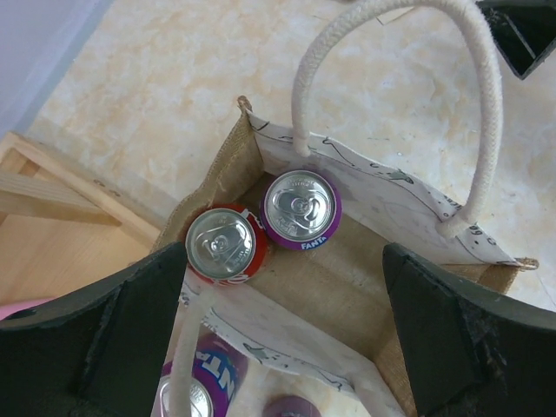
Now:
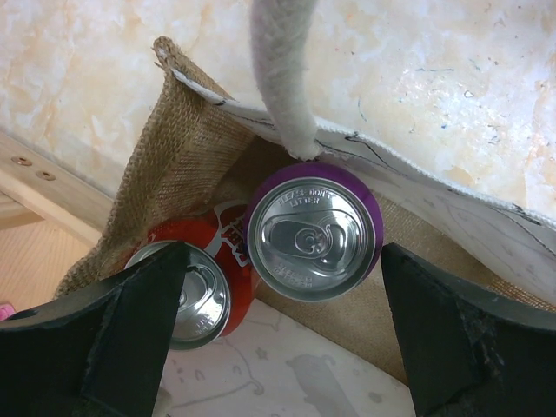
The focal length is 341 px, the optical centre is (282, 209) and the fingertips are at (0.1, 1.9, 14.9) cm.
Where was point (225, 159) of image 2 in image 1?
[248, 179]
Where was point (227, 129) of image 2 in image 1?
[255, 154]
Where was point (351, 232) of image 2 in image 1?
[323, 205]
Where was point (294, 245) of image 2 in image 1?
[291, 207]
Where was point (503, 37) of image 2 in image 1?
[417, 122]
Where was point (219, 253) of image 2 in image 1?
[248, 217]
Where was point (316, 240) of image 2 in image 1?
[303, 205]
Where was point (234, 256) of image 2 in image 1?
[256, 222]
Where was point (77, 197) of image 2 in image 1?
[135, 209]
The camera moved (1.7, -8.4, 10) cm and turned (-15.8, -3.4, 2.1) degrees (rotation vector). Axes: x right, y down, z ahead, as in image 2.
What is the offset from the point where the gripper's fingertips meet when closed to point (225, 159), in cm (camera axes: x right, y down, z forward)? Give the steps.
Match in image 1: (248, 179)
Lens distortion: small
Corrected for the turn = (248, 179) rotated by (15.8, 3.4, -2.1) degrees = (264, 81)
Parallax in y = 81 − 159 = -78 px
Pixels from centre = 81 − 209 = -128 px
Depth = (focal length × move down − pixels from centre × move ahead) / parallax = (341 × (-8.4) − (-128) × 10) / (-78) = (-2864.4 − (-1280)) / (-78) = -1584.4 / (-78) = 20.3 cm
Right of the camera = (x − centre x) × depth / focal length = (225 − 282) × 20.3 / 341 = -3.4 cm
Down from the camera = (y − centre y) × depth / focal length = (159 − 209) × 20.3 / 341 = -3.0 cm
From the fingertips = (right, down, depth) − fingertips = (-3.4, -3.0, 20.3) − (0.1, 1.9, 14.9) = (-3.5, -4.9, 5.4) cm
Between the fingers? no
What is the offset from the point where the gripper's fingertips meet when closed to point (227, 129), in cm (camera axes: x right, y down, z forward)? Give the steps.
Match in image 1: (255, 154)
Lens distortion: small
Corrected for the turn = (255, 154) rotated by (15.8, 3.4, -2.1) degrees = (270, 51)
Parallax in y = 51 − 129 = -78 px
Pixels from centre = 51 − 209 = -158 px
Depth = (focal length × move down − pixels from centre × move ahead) / parallax = (341 × (-8.4) − (-158) × 10) / (-78) = (-2864.4 − (-1580)) / (-78) = -1284.4 / (-78) = 16.5 cm
Right of the camera = (x − centre x) × depth / focal length = (227 − 282) × 16.5 / 341 = -2.7 cm
Down from the camera = (y − centre y) × depth / focal length = (129 − 209) × 16.5 / 341 = -3.9 cm
From the fingertips = (right, down, depth) − fingertips = (-2.7, -3.9, 16.5) − (0.1, 1.9, 14.9) = (-2.8, -5.8, 1.6) cm
Between the fingers? no
